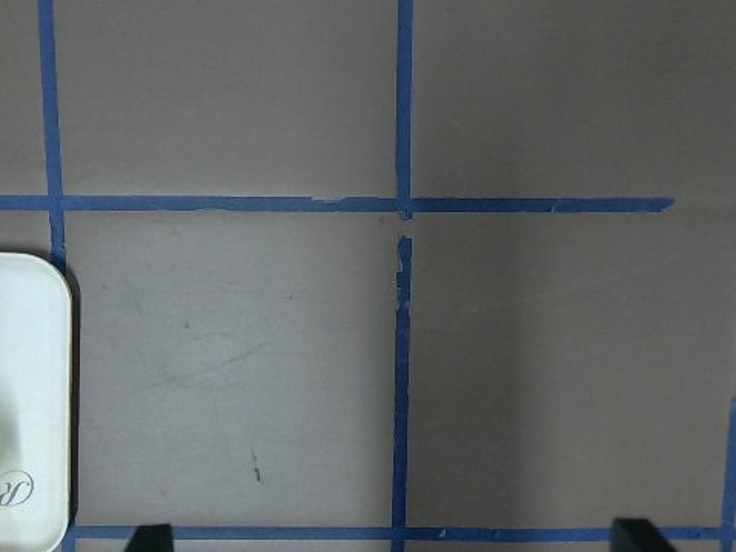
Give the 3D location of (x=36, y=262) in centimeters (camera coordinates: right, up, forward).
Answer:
(-22.7, 0.9, 47.7)

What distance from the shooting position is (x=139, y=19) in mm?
464

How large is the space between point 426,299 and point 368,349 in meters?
0.05

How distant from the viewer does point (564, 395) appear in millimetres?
513

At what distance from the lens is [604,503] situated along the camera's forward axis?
0.53m

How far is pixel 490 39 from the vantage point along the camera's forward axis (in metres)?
0.48

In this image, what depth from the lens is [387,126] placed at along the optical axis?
0.48 meters

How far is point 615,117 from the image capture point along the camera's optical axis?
48.8cm

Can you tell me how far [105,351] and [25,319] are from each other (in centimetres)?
5.9

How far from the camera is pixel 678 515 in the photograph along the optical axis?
529mm

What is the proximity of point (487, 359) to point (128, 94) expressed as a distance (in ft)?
1.00

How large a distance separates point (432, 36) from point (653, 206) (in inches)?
7.52

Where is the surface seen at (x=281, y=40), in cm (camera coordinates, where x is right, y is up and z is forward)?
(-5.7, 15.6, 47.0)

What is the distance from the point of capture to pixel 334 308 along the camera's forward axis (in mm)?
496

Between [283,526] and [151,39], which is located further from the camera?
[283,526]

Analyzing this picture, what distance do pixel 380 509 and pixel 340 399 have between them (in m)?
0.09

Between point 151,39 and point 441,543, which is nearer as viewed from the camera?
point 151,39

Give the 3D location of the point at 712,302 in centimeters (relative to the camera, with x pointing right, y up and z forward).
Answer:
(24.1, -1.8, 50.9)

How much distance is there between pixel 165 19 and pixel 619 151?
31.8 centimetres

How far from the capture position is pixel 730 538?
0.53 meters
